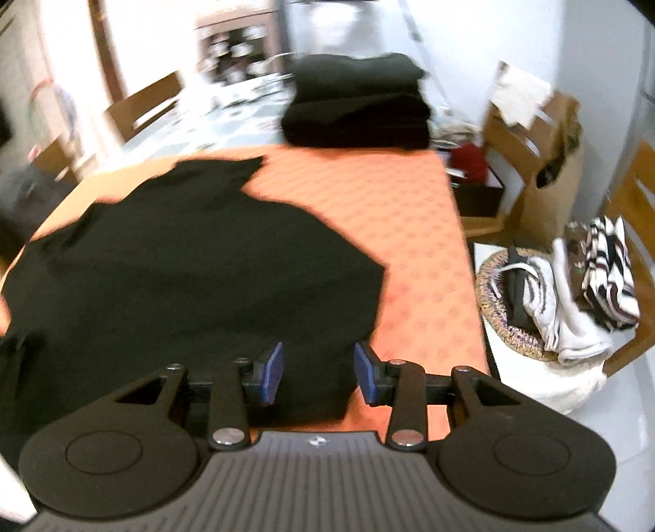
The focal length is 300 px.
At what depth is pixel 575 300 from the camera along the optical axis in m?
0.471

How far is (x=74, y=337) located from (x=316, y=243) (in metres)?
0.297

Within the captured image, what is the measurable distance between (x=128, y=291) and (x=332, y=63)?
445mm

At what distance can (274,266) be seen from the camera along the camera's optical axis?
300 millimetres

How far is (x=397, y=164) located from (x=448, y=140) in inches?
27.04

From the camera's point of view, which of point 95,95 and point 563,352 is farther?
point 95,95

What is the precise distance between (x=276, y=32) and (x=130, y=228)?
76.8 centimetres

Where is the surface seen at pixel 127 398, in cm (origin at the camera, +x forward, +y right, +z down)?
(6.5, -5.1, 3.4)

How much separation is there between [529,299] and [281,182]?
58.8 centimetres

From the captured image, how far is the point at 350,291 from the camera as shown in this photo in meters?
0.269

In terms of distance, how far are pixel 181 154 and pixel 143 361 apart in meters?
0.481

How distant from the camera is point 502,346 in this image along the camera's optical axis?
0.584 meters

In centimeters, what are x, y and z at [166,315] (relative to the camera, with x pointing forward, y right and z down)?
(27.2, -15.0, 4.4)

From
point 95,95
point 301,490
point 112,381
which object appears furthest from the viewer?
point 95,95

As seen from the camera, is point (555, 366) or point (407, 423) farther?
point (555, 366)

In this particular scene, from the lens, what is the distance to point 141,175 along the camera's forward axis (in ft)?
1.688

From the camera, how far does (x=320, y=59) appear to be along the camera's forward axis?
1.385 ft

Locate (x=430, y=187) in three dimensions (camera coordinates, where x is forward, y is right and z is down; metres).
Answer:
(0.398, 0.157, -0.118)

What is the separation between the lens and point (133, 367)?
0.776 ft

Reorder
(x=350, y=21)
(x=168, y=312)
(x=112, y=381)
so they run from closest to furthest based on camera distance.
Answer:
(x=112, y=381) → (x=168, y=312) → (x=350, y=21)

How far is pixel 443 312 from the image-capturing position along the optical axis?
267 mm

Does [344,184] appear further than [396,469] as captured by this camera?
Yes

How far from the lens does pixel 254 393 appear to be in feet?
0.261
